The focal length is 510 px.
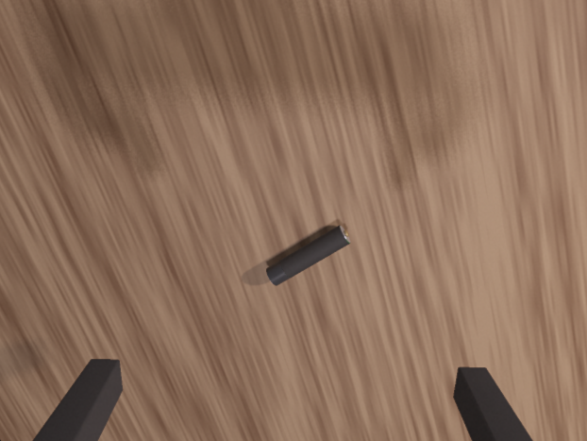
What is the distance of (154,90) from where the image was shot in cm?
23.2

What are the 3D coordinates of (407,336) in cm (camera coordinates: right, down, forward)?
(6.1, 6.3, 27.3)

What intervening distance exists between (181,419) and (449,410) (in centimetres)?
15.6

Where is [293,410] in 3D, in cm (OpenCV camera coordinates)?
(0.0, 11.0, 29.5)

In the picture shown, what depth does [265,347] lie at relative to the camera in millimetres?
280

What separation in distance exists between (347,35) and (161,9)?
0.081 meters

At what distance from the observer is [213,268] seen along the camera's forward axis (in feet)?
0.865

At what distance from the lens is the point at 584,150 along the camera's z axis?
0.764 feet

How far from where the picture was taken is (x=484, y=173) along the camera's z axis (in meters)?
0.239

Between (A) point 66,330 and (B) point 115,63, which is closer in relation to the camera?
(B) point 115,63

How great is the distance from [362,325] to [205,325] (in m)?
0.085

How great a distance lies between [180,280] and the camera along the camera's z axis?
0.876 ft

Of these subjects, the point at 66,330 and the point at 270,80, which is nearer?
the point at 270,80

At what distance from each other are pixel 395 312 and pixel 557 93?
130 millimetres

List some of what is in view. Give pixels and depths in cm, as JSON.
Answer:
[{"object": "battery", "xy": [308, 255], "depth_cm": 24.7}]

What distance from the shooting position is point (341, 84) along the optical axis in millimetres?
227

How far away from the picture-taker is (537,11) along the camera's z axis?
0.698ft
